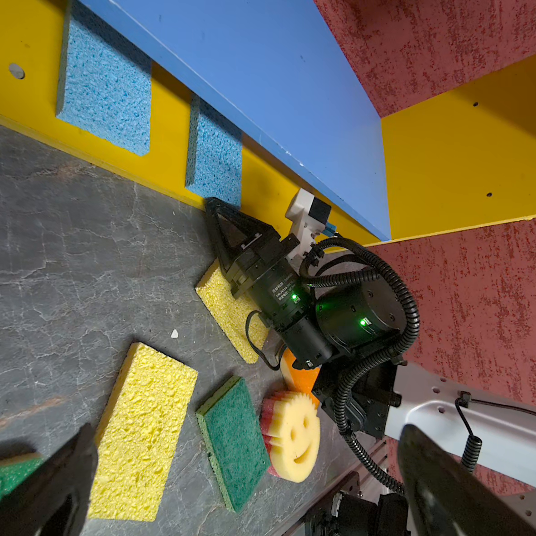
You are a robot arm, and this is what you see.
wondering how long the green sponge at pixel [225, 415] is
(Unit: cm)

12.2 centimetres.

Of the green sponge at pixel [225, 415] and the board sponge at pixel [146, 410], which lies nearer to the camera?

The board sponge.

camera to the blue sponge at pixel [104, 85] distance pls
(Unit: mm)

258 millimetres.

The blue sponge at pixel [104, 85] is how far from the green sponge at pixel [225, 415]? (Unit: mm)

318 millimetres.

